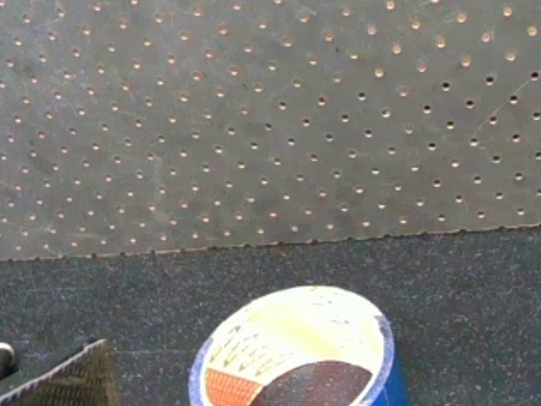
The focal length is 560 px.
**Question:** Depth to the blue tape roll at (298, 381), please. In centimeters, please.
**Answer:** about 29.8 centimeters

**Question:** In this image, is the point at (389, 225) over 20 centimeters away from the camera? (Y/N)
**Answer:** Y

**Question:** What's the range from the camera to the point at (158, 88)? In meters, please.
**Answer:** about 0.376 meters

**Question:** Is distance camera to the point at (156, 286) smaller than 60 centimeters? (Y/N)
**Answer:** Y

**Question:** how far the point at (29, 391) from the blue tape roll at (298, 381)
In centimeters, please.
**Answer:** about 22.9 centimeters

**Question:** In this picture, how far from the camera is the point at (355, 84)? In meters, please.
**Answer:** about 0.333 meters

